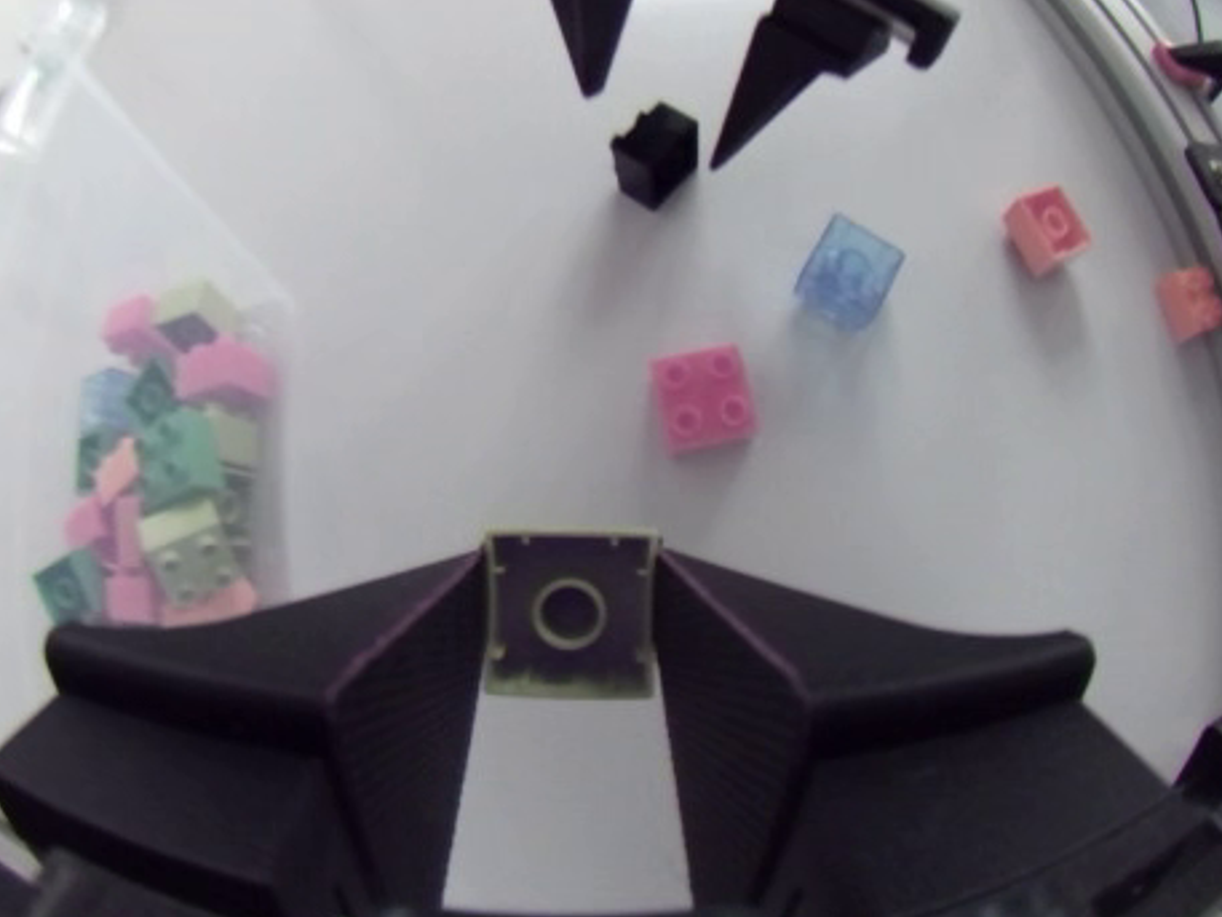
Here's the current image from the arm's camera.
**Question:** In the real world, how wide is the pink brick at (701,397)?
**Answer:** around 1.3 inches

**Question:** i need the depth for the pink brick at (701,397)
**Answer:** around 7.8 inches

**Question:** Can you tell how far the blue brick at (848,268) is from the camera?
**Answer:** around 7.8 inches

